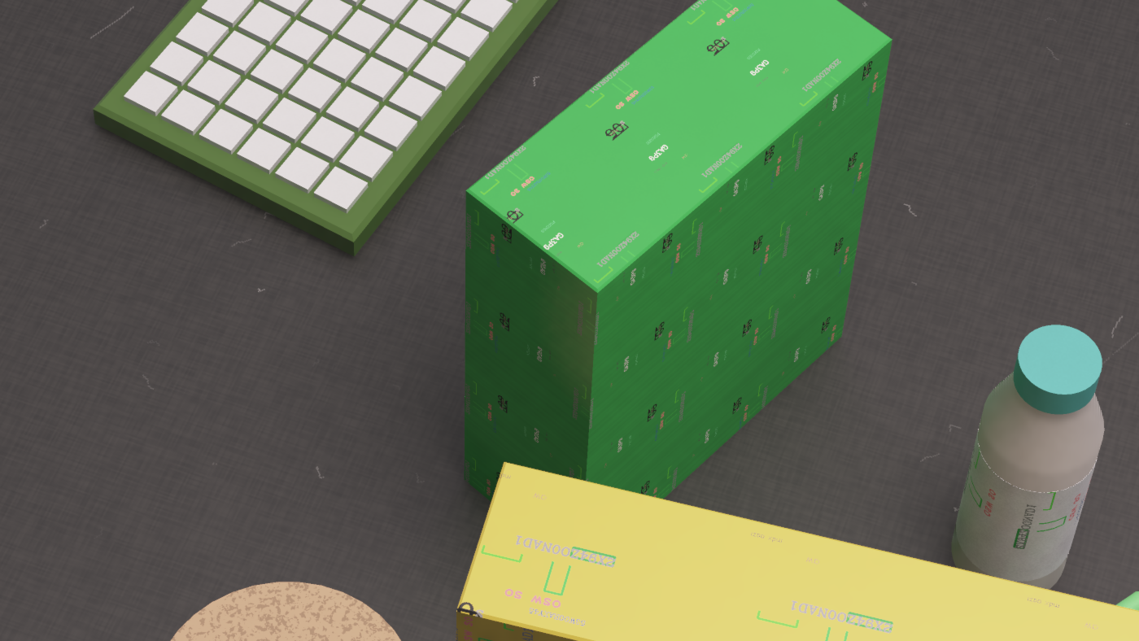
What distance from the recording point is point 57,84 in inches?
55.35

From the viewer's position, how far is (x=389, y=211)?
1.369 m

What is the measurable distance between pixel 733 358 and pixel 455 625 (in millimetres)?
147

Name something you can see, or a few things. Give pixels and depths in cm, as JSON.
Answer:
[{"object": "bottle", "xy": [1032, 461], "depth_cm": 119.6}]

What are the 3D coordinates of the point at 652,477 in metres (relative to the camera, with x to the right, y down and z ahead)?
(0.032, 0.061, 1.271)

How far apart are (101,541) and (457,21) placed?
28.4 centimetres

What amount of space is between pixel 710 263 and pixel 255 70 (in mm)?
290

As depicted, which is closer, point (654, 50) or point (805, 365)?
point (654, 50)

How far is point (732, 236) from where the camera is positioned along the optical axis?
3.883 feet

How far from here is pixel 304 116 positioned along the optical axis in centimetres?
137.8

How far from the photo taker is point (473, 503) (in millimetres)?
1293

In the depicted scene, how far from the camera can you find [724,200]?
1157 millimetres

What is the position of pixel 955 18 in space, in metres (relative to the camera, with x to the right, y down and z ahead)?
(0.168, -0.132, 1.441)

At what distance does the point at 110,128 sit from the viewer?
1388 millimetres

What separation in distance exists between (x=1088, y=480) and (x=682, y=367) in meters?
0.155

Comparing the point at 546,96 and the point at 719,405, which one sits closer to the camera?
the point at 719,405

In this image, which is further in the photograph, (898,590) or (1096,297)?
(1096,297)

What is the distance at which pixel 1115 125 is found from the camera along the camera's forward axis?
1410mm
